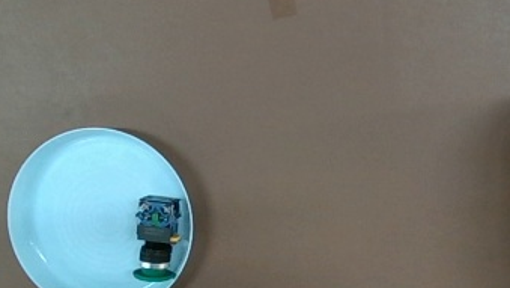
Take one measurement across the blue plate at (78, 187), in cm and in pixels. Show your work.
Actual size: about 18.3 cm
Edge pixels: (8, 221), (191, 221)
Size in the image = 191 - 8 = 183 px
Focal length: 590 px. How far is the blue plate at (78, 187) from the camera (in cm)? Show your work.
Distance from the camera = focal length * actual size / size in the image = 590 * 18.3 / 183 = 59.0 cm
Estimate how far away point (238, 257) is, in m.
0.576
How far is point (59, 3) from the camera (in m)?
0.558
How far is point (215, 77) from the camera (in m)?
0.555
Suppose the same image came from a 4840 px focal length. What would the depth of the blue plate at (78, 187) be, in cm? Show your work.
Distance from the camera = focal length * actual size / size in the image = 4840 * 18.3 / 183 = 484.0 cm
